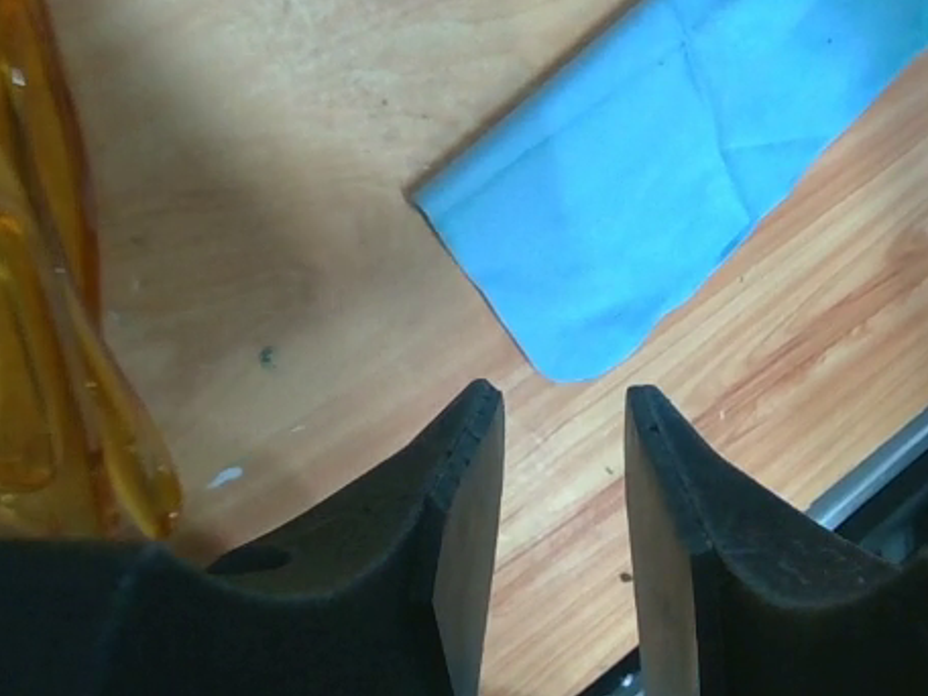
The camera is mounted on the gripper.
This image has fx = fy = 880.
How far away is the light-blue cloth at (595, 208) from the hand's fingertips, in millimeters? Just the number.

52

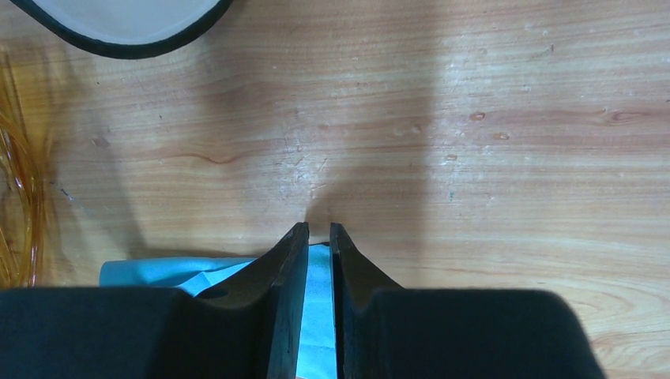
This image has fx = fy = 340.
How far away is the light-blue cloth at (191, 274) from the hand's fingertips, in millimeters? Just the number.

71

